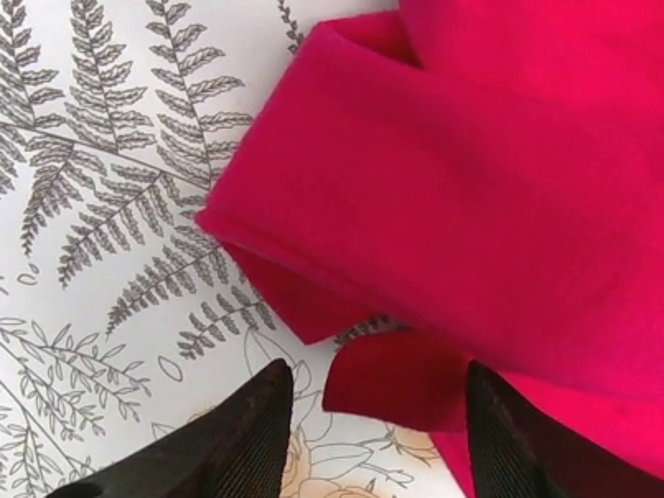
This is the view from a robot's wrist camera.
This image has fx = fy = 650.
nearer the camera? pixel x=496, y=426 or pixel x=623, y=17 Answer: Between pixel x=496, y=426 and pixel x=623, y=17, the one that comes first in depth is pixel x=496, y=426.
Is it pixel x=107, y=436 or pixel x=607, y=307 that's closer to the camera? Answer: Comparing pixel x=107, y=436 and pixel x=607, y=307, the smaller distance from the camera belongs to pixel x=607, y=307.
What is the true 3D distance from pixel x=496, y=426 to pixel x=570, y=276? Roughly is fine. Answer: From pixel x=496, y=426 to pixel x=570, y=276 it is 28mm.
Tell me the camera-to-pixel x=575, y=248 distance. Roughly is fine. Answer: Pixel x=575, y=248 sits 107mm from the camera.
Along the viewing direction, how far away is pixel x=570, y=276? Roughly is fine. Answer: The depth of pixel x=570, y=276 is 108mm.
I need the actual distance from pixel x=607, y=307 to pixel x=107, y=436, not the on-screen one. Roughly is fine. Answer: Taking depth into account, pixel x=607, y=307 and pixel x=107, y=436 are 157mm apart.
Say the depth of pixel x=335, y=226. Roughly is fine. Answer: The depth of pixel x=335, y=226 is 126mm.
